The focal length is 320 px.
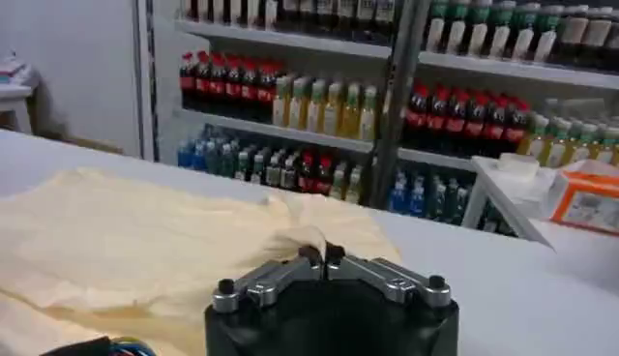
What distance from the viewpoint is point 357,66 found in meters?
1.483

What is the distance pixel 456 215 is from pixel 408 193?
206mm

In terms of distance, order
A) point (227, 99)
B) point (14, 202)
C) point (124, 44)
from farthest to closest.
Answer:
point (124, 44) > point (227, 99) > point (14, 202)

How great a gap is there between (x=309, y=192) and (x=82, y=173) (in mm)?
927

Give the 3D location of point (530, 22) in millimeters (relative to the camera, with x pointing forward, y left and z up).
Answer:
(1072, -736, 545)

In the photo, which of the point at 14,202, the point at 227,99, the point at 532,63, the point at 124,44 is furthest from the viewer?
the point at 124,44

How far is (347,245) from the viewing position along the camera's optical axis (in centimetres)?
44.3

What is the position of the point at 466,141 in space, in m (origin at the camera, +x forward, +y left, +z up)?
(1.214, -0.584, 0.161)

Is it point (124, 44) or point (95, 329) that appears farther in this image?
point (124, 44)

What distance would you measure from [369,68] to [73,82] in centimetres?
207.8

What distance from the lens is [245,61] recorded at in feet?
4.376

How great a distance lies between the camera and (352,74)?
1504 mm

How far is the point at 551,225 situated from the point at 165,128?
61.00 inches

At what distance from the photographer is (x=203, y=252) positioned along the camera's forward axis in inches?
15.26

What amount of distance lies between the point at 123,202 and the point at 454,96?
3.811ft

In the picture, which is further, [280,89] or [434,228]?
[280,89]

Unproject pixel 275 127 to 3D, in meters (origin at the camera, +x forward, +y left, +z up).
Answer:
(1.319, 0.157, 0.233)

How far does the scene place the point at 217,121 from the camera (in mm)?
1364

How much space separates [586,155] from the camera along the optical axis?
1.125 metres

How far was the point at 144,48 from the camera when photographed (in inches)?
78.76

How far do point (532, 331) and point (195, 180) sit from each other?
531 mm

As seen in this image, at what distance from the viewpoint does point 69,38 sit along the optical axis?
2104 mm

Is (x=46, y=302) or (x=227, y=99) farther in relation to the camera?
(x=227, y=99)
